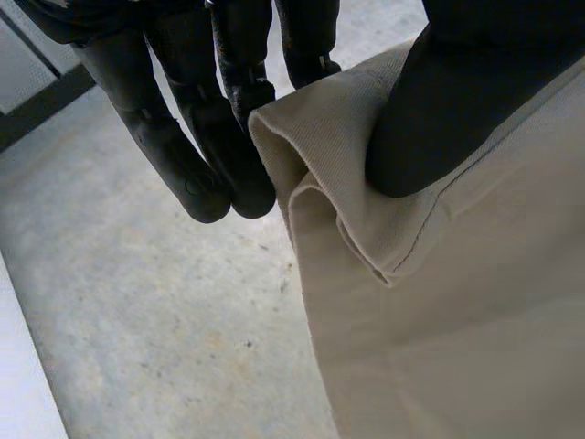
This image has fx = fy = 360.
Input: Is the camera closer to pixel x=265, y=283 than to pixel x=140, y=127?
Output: Nope
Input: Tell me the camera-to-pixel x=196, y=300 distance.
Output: 0.608 m
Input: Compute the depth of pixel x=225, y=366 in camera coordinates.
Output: 0.543 m
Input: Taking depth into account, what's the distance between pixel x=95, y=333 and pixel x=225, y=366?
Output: 0.256 m
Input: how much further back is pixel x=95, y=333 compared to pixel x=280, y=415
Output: 0.131 m
